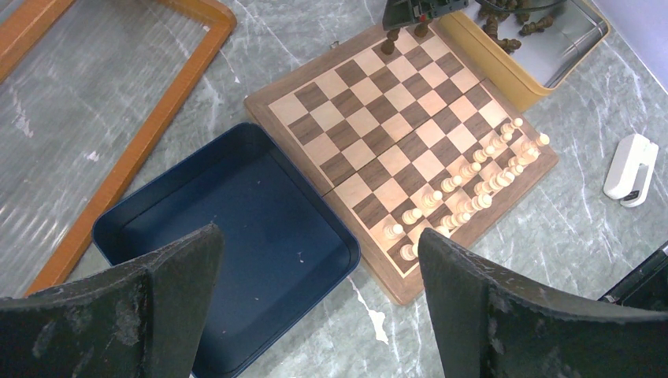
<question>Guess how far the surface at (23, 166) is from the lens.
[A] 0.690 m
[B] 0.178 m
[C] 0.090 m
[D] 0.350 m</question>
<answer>D</answer>
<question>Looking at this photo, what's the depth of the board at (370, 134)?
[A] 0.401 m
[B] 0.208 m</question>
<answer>A</answer>
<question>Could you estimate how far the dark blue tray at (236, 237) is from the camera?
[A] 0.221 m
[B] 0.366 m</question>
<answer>B</answer>
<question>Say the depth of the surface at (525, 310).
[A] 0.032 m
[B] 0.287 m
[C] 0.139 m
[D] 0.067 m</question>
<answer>D</answer>
